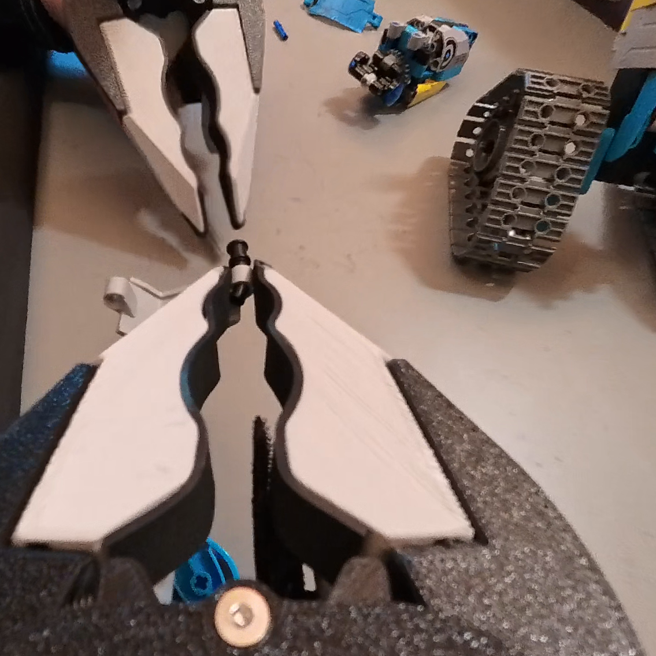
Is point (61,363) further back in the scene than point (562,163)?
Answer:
No.
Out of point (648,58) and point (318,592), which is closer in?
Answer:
point (318,592)
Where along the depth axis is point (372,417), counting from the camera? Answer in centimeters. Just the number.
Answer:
8.5
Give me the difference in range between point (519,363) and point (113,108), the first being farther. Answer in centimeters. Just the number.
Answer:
4.9
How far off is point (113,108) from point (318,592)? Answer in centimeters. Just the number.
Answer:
21.8
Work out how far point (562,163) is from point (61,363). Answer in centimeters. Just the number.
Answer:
24.8
